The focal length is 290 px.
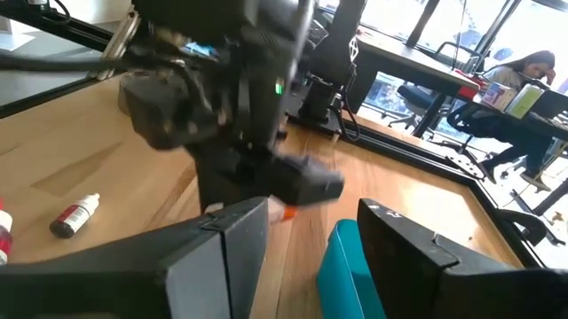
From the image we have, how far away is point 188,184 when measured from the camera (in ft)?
1.122

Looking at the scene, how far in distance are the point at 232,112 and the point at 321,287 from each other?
0.188m

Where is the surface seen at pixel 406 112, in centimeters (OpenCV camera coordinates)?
(131.6, -51.9, 322.0)

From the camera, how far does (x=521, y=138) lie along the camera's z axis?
2.458 m

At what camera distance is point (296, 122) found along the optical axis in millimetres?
573

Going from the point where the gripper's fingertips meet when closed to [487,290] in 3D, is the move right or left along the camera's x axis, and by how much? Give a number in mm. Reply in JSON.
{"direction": "right", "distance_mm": 22}

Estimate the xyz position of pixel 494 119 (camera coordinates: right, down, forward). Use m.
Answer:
(1.808, -0.351, 2.498)

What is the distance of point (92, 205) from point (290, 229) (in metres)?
0.202

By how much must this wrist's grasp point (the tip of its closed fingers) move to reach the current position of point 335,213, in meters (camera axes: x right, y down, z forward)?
(0.053, 0.055, 0.281)

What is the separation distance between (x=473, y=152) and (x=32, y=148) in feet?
11.762

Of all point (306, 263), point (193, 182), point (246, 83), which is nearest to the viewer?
point (246, 83)

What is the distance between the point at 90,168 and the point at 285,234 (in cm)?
22.8

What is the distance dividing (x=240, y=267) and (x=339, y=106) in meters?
0.569

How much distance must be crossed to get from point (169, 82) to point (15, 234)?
0.196 m

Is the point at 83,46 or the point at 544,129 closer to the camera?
the point at 83,46

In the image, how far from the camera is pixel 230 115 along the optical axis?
19.2 cm

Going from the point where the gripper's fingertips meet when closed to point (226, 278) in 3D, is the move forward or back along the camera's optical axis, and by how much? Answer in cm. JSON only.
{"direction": "back", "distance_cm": 4.9}

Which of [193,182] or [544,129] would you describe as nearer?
[193,182]

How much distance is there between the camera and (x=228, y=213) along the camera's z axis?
85 mm

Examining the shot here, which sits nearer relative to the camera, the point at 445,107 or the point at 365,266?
the point at 365,266

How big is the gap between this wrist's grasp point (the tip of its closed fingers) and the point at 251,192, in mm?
90

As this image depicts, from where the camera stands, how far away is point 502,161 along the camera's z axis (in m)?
2.828

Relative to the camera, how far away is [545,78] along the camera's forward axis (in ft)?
7.166

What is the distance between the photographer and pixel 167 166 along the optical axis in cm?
35.7

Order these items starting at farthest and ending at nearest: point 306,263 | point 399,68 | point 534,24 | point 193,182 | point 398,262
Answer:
point 534,24
point 399,68
point 193,182
point 306,263
point 398,262

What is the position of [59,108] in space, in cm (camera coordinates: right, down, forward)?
(-30.7, -6.7, 37.8)

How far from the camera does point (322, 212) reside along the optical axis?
381 mm
